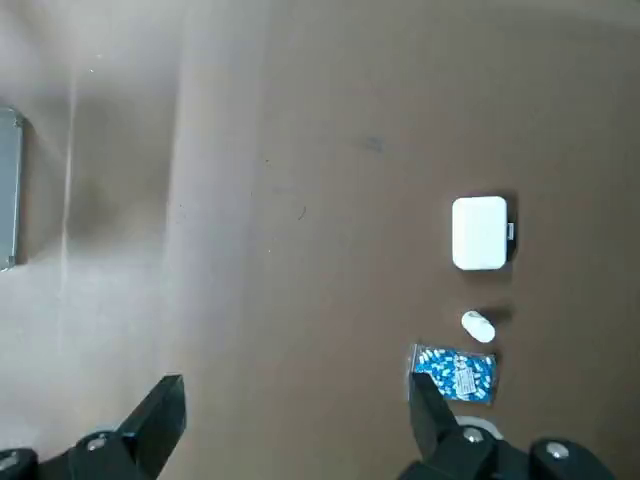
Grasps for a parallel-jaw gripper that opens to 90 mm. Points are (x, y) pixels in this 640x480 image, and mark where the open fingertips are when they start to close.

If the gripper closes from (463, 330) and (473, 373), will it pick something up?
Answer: No

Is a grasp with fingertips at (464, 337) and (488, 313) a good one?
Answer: Yes

